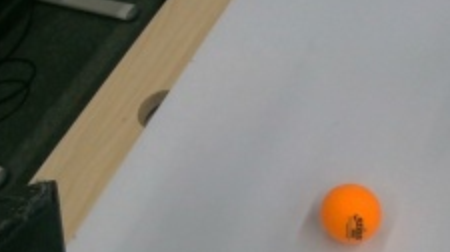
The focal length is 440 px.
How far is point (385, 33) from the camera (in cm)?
39.8
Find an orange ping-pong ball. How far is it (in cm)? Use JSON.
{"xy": [353, 213], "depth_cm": 27.9}
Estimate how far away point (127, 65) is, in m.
0.481
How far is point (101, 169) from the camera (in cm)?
41.4
